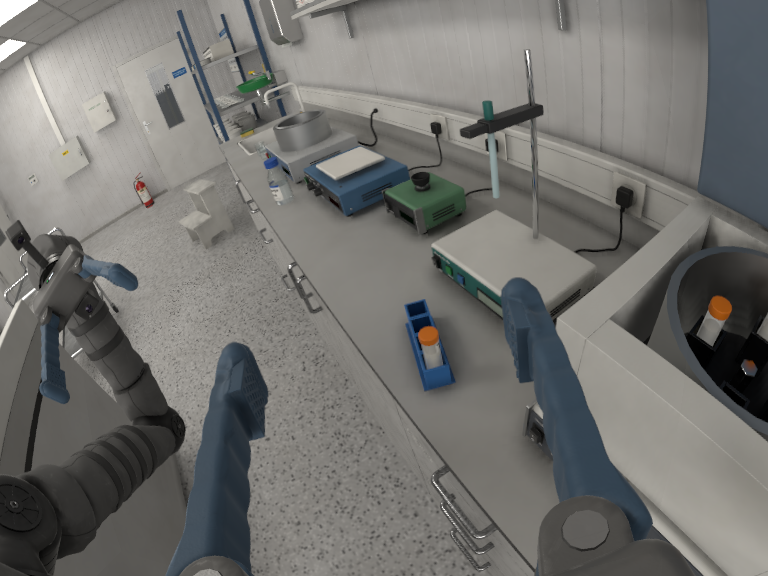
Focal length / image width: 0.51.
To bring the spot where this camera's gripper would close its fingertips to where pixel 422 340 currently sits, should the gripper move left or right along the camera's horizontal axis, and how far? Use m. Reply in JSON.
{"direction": "right", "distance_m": 0.060}

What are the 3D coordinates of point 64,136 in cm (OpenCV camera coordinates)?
(-445.1, -211.1, 383.6)

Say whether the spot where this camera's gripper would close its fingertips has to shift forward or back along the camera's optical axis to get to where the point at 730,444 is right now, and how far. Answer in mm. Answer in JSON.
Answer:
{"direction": "forward", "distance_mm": 38}

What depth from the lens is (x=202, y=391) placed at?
6.435 ft

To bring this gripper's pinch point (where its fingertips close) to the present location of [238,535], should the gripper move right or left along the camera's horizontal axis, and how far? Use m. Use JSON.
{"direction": "left", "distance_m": 0.038}

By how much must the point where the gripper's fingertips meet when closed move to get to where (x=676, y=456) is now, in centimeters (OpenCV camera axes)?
(27.8, 13.4, 9.5)

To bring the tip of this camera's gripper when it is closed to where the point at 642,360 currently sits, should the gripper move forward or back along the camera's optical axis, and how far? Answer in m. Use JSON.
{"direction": "forward", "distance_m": 0.128}

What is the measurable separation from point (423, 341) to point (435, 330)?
26 millimetres

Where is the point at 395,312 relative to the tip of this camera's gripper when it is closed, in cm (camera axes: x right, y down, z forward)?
(2.6, 2.6, 63.1)

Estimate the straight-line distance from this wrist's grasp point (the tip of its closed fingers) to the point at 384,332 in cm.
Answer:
59.8

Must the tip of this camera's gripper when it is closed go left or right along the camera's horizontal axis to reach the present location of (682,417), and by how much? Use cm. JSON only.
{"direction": "right", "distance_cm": 25.7}

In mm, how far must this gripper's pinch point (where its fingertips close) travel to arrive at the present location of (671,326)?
335

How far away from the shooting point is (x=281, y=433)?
1.668m

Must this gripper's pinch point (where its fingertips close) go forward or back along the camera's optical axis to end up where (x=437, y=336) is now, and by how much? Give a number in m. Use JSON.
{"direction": "forward", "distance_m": 0.407}

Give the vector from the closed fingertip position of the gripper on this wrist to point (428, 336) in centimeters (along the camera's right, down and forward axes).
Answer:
(7.0, 4.8, 40.7)

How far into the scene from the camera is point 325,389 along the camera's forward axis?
1816mm

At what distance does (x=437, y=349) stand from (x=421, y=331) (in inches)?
1.53

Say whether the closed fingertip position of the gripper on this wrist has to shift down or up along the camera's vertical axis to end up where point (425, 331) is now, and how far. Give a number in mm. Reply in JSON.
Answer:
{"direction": "down", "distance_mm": 42}

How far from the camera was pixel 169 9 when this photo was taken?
3.752 metres

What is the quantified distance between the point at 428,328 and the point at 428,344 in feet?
0.088
